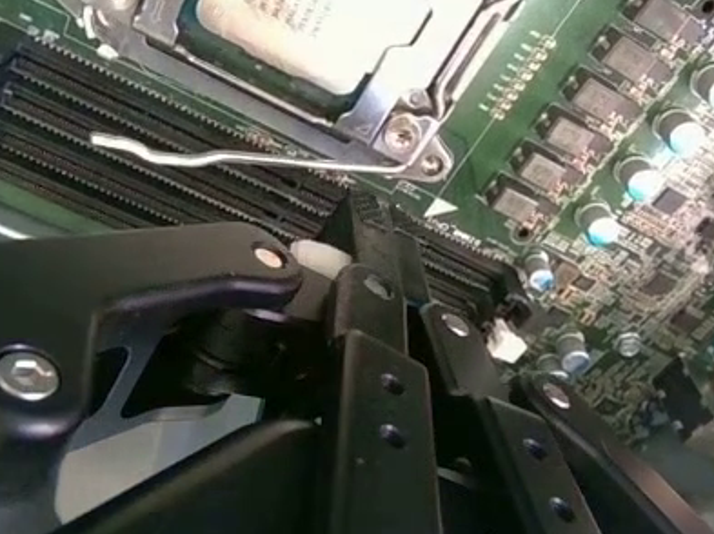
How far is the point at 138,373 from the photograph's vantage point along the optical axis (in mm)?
94

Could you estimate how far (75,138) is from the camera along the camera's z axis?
16.9 centimetres

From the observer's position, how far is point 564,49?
164 mm

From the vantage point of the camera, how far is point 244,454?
0.257ft

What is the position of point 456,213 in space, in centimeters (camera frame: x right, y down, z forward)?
(2.6, -1.4, 18.8)

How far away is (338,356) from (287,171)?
92mm

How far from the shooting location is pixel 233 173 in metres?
0.177

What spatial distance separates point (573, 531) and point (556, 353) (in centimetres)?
13.5

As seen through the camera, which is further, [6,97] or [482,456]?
[6,97]

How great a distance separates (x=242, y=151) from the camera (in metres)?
0.176

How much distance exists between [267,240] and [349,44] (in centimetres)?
6.1

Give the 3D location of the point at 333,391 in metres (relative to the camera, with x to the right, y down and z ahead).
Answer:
(-0.003, 0.015, 0.088)

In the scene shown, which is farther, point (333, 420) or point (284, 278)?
point (284, 278)

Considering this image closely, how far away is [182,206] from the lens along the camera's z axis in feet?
0.597

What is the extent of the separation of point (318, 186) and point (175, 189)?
0.036 m

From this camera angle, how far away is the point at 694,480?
0.696 ft

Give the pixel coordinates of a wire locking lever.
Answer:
(215,157)

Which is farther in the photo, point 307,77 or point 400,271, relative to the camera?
point 307,77
